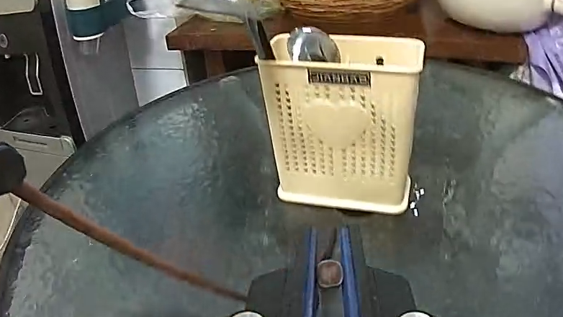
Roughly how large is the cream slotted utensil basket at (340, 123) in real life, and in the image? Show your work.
Actual size: about 17.4 cm
Opposite edges: (324, 206), (342, 35)
Size in the image = sqrt((342 - 324)^2 + (206 - 35)^2) = 172 px
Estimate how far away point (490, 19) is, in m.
0.842
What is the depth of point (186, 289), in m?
0.359
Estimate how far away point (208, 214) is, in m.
0.448
